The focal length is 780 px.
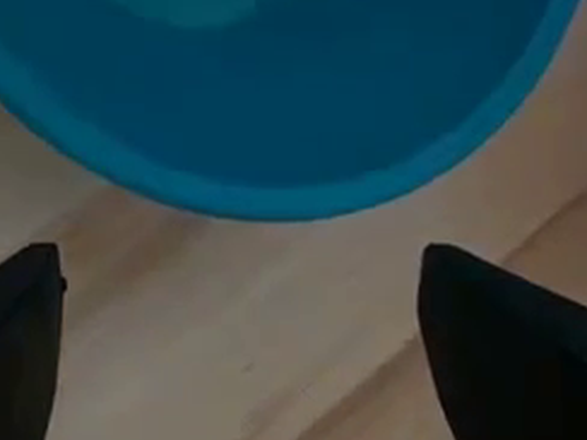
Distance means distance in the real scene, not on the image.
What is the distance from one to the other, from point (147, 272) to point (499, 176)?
0.391 feet

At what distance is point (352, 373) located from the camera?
0.23 metres

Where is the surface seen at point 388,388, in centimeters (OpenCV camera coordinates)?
(2.7, 4.9, 24.1)

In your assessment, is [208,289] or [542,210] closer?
[208,289]

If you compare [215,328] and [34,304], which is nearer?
[34,304]

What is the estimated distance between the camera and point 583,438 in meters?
0.08

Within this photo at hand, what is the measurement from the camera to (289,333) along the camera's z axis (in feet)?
0.73

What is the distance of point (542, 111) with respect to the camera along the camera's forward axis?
263 millimetres

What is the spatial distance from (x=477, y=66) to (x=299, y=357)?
0.10 metres

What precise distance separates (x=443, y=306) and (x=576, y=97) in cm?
18.9

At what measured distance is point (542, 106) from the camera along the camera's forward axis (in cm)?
26.3

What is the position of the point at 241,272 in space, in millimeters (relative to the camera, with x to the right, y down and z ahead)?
(-15, 14, 215)

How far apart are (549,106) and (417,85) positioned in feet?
0.40

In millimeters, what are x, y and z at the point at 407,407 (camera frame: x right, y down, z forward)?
(33, 55, 245)

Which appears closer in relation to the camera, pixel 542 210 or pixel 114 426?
pixel 114 426

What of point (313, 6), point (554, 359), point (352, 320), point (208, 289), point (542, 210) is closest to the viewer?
point (554, 359)

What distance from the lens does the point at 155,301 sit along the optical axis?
0.668 ft

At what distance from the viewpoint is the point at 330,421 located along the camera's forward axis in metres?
0.23

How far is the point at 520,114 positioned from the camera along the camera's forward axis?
259 mm

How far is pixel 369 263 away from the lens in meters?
0.23

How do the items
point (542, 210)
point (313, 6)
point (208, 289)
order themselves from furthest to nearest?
1. point (542, 210)
2. point (208, 289)
3. point (313, 6)

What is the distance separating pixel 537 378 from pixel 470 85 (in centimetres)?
8.2

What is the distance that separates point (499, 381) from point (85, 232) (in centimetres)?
12.7
